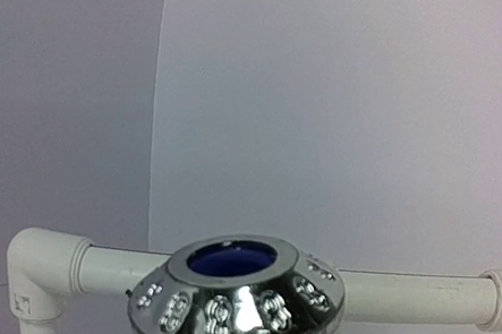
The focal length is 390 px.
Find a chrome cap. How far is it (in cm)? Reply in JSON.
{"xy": [236, 301], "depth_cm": 5.9}
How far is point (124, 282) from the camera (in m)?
0.177
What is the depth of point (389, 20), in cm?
52.1
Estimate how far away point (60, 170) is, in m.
0.497
